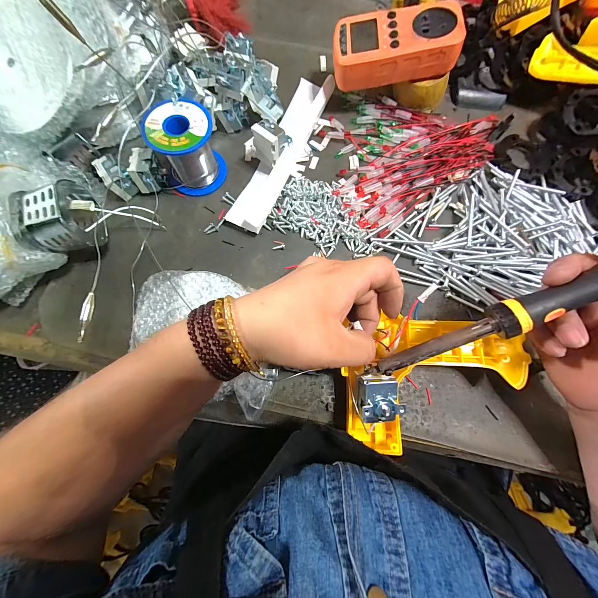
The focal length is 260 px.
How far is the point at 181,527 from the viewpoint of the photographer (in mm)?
178

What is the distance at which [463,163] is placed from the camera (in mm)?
294

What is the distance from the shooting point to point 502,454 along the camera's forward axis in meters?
0.229

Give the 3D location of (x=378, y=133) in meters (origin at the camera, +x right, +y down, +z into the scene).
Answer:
(0.094, -0.196, 0.309)

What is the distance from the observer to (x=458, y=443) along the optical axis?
23.0cm

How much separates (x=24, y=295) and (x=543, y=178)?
57.1 centimetres

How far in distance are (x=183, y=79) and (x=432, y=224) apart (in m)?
0.291

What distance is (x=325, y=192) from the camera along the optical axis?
0.954 feet

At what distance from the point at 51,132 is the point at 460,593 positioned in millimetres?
468

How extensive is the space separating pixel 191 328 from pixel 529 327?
8.46 inches

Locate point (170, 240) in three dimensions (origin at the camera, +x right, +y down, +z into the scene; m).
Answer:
(-0.142, -0.064, 0.289)

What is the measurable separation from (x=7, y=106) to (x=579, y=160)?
0.598 metres

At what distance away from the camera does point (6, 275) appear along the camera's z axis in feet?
0.780

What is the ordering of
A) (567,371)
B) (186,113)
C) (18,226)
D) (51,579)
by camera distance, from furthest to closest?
(186,113) → (18,226) → (567,371) → (51,579)

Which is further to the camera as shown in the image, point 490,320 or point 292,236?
point 292,236

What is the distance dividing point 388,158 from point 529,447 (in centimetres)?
31.3

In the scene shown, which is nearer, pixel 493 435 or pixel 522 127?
pixel 493 435

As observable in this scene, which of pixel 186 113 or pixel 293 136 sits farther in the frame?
pixel 293 136

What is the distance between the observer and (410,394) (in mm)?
244

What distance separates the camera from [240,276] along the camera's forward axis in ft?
0.903

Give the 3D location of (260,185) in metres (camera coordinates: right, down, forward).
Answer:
(-0.044, -0.130, 0.298)

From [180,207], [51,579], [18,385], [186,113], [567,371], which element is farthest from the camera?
[18,385]

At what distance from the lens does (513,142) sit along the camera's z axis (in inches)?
11.96
